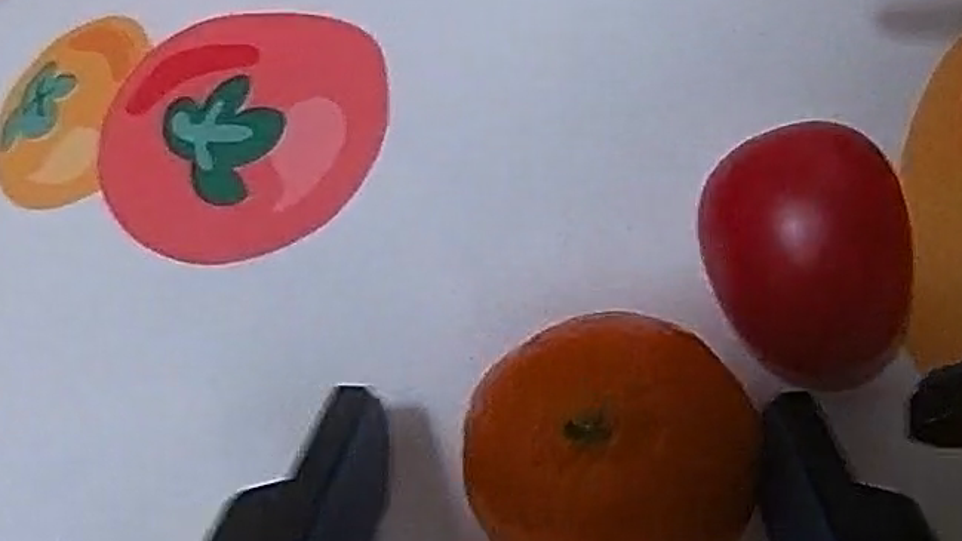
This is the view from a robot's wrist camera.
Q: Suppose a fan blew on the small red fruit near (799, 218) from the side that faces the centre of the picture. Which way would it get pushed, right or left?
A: Right.
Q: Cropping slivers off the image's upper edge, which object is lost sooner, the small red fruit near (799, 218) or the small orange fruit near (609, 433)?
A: The small red fruit.
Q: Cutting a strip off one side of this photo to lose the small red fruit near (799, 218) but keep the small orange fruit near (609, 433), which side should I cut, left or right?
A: Right.
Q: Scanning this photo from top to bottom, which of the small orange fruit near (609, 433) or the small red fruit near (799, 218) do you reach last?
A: The small orange fruit.
